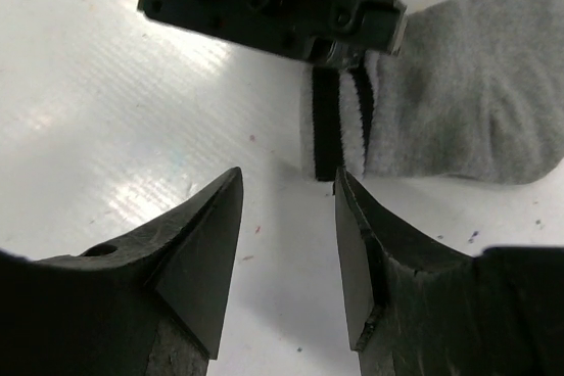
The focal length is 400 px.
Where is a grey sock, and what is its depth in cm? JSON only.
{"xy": [494, 71], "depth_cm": 19.8}
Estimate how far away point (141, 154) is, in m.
0.188
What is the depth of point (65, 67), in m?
0.191
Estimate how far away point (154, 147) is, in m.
0.189
